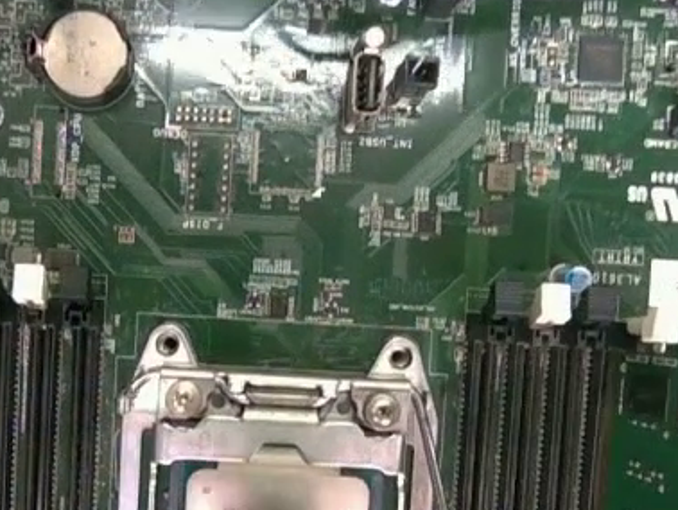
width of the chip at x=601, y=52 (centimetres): 1.1
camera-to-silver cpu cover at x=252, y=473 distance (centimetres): 16.5
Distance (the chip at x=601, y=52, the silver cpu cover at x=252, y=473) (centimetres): 13.0
